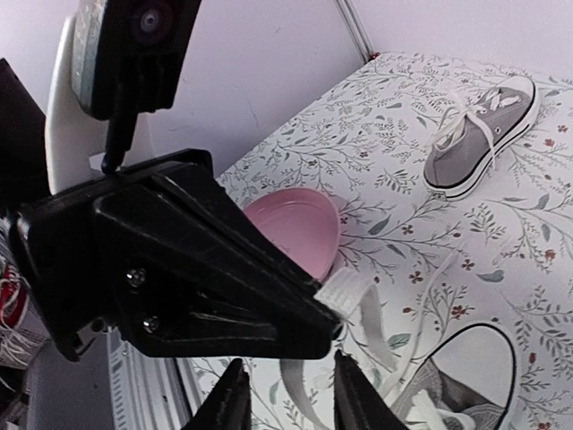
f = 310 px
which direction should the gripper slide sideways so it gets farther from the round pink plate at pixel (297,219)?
left
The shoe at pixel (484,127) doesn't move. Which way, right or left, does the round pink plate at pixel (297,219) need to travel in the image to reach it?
right
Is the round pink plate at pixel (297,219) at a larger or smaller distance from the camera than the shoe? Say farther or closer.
farther
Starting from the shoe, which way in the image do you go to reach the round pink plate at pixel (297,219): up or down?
down
